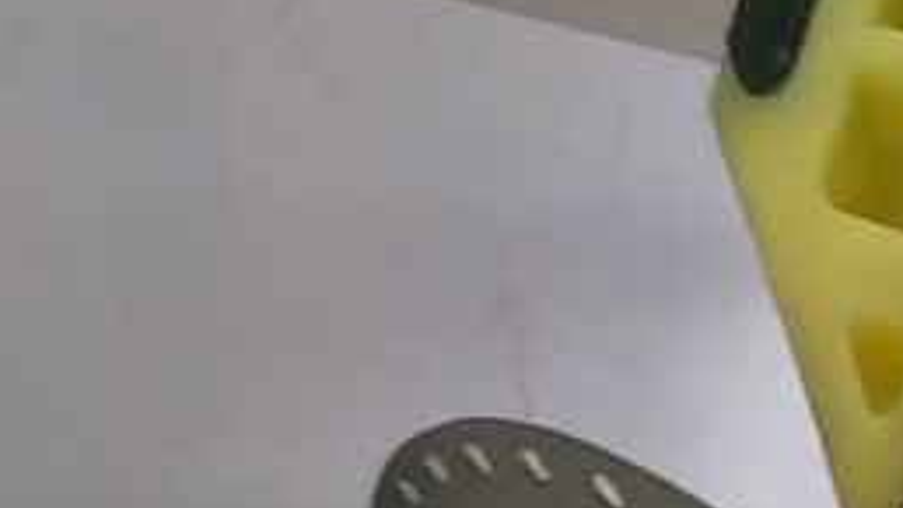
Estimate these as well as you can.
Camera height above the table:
30.2 cm
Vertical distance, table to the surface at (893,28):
25.7 cm
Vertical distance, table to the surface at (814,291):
24.4 cm
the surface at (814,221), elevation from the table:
24.7 cm
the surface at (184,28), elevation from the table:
0.0 cm
